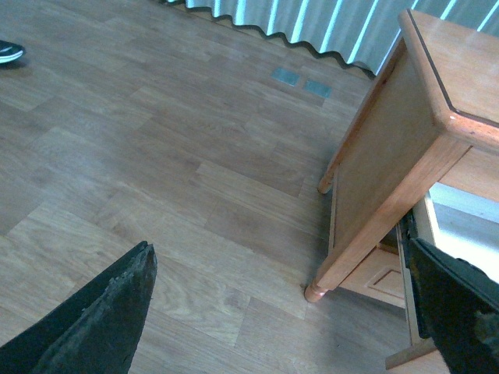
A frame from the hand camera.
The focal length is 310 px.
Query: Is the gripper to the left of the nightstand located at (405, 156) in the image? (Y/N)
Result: Y
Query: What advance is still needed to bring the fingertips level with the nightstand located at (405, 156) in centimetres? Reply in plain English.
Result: Approximately 29.8 cm.
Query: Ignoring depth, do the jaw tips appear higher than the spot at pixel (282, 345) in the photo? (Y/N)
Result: Y.
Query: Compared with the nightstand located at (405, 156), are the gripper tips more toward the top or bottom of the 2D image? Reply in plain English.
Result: The gripper tips are closer to the bottom edge than the nightstand located at (405, 156).
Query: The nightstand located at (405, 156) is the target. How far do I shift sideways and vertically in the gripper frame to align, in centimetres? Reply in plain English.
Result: It's 19.7 cm right and 9.7 cm down in the gripper's frame.
